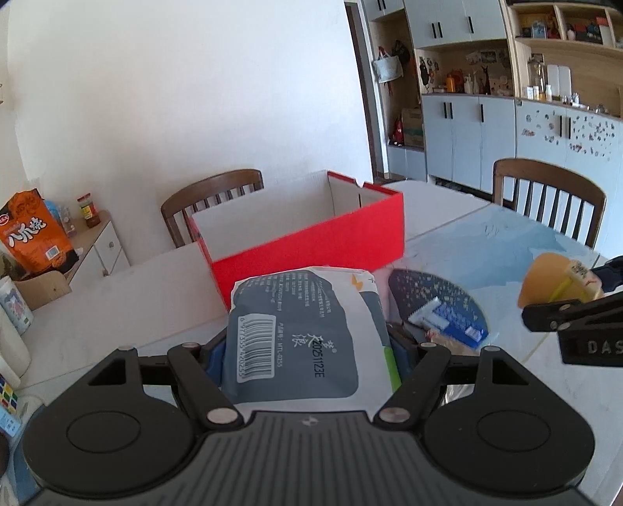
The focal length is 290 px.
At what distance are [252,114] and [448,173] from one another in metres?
1.99

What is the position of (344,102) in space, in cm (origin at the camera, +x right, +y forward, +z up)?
(16.0, 129.0, 73.5)

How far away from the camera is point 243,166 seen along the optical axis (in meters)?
1.23

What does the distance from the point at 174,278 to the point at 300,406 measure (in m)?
0.49

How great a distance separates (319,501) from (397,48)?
11.588ft

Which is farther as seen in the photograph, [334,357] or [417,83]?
[417,83]

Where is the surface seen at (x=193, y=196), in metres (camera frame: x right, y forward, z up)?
(-0.474, 1.100, 0.231)

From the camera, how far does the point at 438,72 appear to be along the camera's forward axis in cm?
225.1

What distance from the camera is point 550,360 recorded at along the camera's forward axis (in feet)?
0.73

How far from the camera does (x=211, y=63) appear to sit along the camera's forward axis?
983 millimetres

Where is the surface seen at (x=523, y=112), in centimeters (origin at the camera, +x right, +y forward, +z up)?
(147.8, 146.9, 99.4)

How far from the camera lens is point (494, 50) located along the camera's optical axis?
1.65 m

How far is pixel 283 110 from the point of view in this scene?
3.927ft

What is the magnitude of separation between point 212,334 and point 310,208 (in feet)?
1.03

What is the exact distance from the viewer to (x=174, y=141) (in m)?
1.06

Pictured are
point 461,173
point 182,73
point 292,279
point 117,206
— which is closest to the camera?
point 292,279

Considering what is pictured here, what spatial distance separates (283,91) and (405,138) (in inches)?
79.15

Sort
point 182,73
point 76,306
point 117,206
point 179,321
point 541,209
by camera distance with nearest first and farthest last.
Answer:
point 179,321 → point 76,306 → point 541,209 → point 182,73 → point 117,206

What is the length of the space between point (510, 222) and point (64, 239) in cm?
104.8

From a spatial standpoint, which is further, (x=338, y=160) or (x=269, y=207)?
(x=338, y=160)

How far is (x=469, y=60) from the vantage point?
192.7 centimetres

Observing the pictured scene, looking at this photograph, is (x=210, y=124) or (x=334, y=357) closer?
(x=334, y=357)

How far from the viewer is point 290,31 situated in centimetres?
104.4
